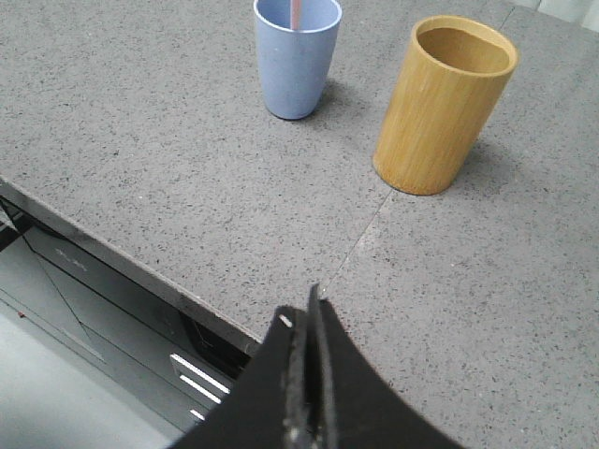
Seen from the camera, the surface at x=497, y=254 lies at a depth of 39 cm.
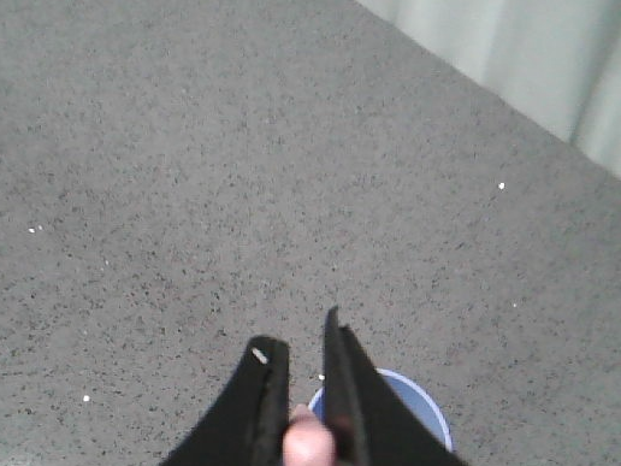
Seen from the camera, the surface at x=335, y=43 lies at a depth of 68 cm.
